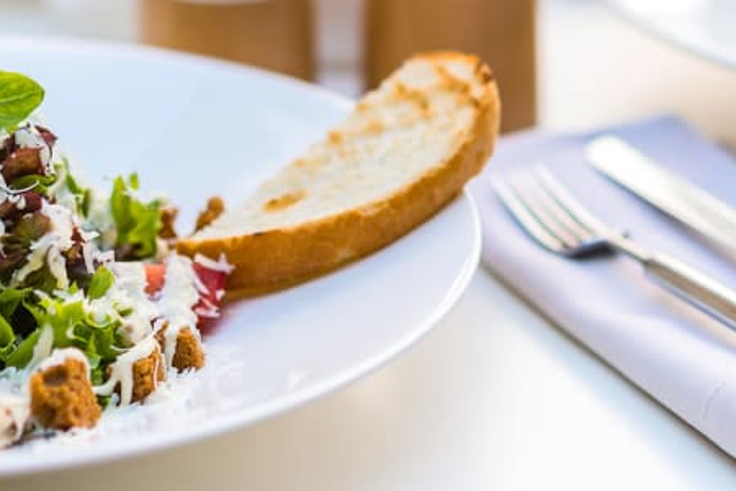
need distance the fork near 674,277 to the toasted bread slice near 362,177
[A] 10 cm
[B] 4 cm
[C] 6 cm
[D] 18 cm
A
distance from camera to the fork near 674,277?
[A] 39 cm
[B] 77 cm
B
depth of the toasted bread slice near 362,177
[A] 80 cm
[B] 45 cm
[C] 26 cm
A
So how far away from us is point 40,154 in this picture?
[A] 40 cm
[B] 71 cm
B
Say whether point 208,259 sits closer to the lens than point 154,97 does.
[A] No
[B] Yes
B
